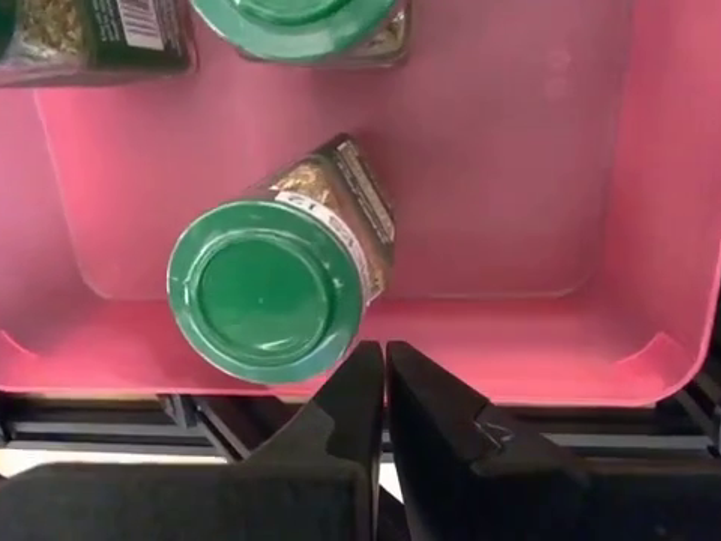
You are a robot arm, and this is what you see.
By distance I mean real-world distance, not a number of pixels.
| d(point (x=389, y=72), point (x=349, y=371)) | 14.5 centimeters. |
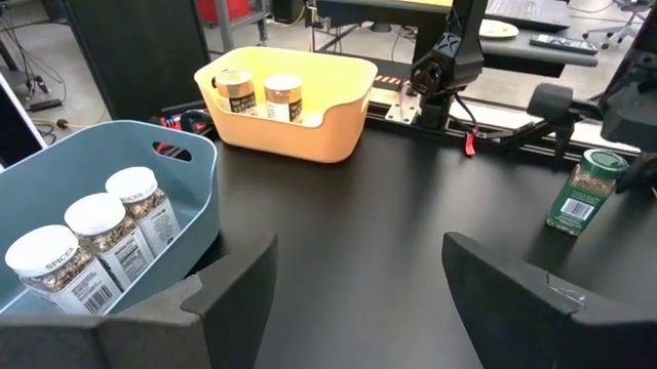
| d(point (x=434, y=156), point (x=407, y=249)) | 22.1 centimeters. |
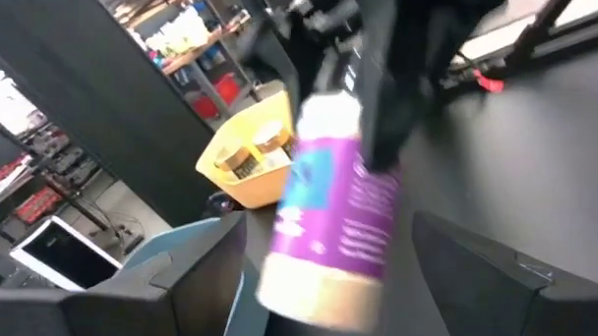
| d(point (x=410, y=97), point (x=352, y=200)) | 4.4 centimeters. |
